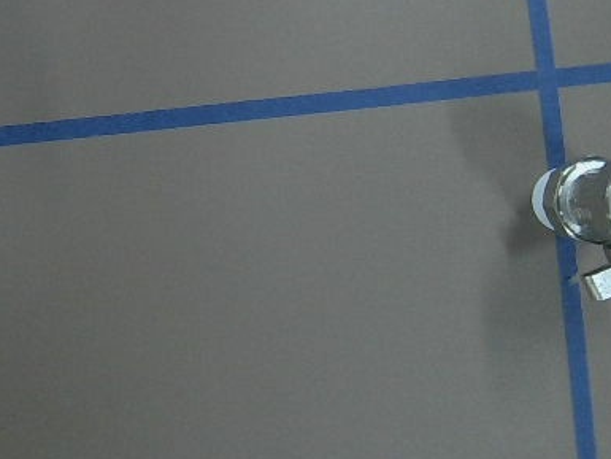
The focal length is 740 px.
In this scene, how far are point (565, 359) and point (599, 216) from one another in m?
0.10

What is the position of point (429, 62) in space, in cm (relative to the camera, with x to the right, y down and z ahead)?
(6.3, -8.5, 38.1)

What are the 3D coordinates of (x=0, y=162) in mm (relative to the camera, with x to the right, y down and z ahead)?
(-153, -33, 356)

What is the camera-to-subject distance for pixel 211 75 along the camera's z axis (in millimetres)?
368

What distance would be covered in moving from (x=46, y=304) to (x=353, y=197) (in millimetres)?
165

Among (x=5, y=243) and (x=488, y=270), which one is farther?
(x=488, y=270)

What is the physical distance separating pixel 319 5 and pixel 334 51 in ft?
0.08

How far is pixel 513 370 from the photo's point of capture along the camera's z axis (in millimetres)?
395

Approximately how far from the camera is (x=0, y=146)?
356 millimetres

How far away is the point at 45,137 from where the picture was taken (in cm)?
35.8

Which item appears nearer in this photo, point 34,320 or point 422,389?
point 34,320

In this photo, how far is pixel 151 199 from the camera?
367mm

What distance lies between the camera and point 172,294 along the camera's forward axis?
14.61 inches

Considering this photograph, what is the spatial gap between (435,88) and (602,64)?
0.285ft

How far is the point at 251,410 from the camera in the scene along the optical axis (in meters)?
0.38

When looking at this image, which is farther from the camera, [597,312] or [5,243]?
[597,312]

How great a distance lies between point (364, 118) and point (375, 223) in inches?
2.12

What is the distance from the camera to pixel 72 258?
364mm

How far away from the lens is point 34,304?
1.189ft

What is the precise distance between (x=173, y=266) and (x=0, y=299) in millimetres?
89

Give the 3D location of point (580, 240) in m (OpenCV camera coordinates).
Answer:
(0.129, 0.005, 0.366)
